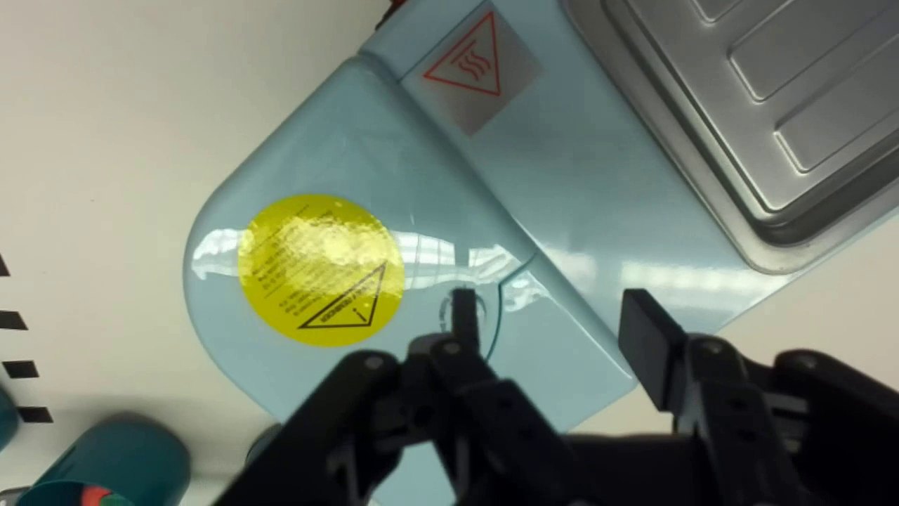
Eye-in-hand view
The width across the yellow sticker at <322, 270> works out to 7 cm.
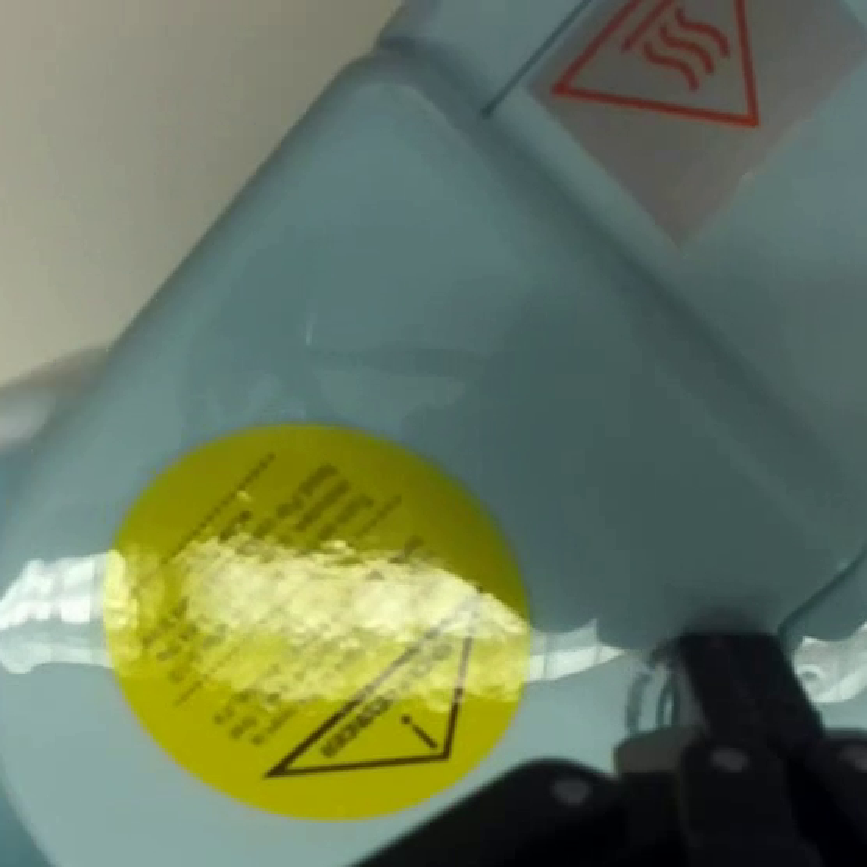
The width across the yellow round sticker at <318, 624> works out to 6 cm.
